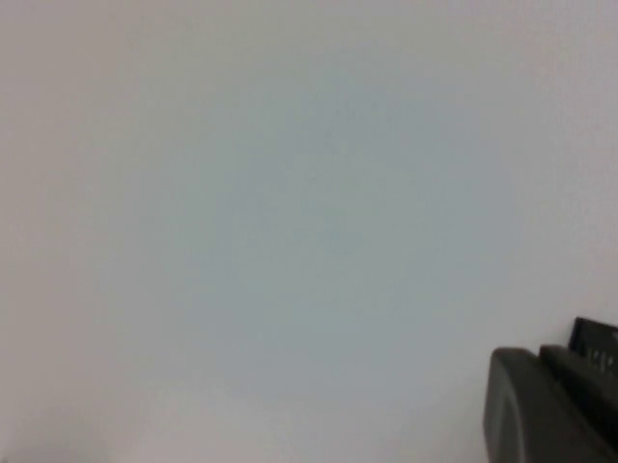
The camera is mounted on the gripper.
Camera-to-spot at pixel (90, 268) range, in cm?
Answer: approximately 60.0 centimetres
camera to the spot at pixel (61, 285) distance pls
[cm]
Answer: approximately 59.9 centimetres
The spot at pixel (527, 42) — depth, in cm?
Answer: approximately 60.4 centimetres
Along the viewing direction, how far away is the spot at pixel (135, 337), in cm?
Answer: approximately 61.0 centimetres
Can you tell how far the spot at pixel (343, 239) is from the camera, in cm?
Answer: approximately 61.5 centimetres
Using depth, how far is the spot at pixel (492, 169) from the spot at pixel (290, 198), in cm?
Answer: approximately 21.6 centimetres
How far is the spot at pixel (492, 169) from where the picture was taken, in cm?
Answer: approximately 61.7 centimetres
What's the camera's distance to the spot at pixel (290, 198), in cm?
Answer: approximately 60.7 centimetres
